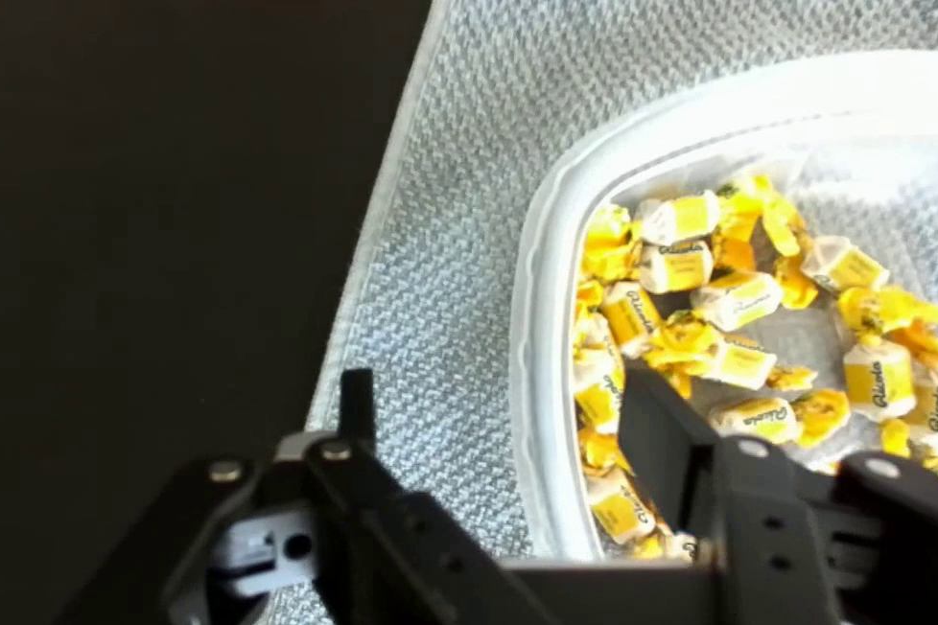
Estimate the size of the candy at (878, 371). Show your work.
True size ≈ 2.3 cm
Edge pixels: (875, 345), (884, 419)
Size in pixels = sqrt((884 - 875)^2 + (419 - 345)^2) = 75 px
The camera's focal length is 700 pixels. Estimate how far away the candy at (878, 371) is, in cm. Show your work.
Depth = focal length * true size / size in pixels = 700 * 2.3 / 75 = 21.5 cm
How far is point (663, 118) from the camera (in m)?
0.183
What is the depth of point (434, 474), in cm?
23.7
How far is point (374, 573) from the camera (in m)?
0.096
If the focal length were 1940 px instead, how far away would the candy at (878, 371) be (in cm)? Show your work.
Depth = focal length * true size / size in pixels = 1940 * 2.3 / 75 = 59.5 cm
